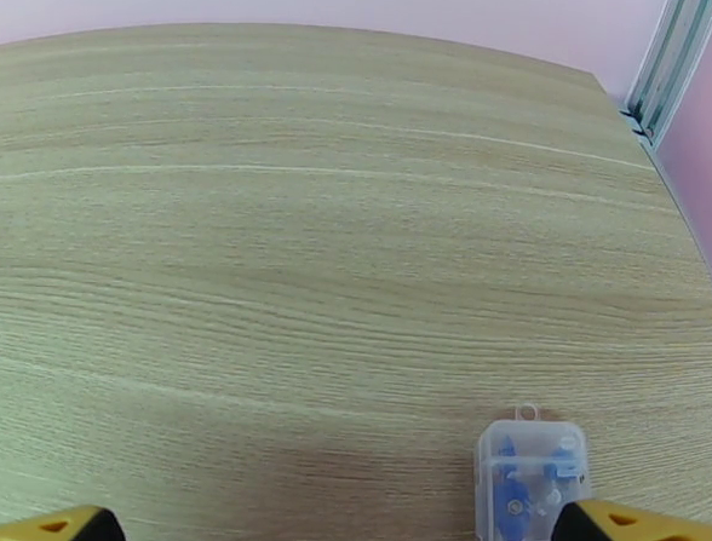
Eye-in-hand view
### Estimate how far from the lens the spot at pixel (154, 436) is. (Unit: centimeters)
About 16.5 centimeters

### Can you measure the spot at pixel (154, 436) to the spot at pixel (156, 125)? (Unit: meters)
About 0.191 meters

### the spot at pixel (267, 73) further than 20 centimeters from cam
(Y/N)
Y

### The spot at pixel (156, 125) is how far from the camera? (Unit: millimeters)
About 279 millimeters

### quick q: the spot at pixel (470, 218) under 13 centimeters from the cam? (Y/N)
N

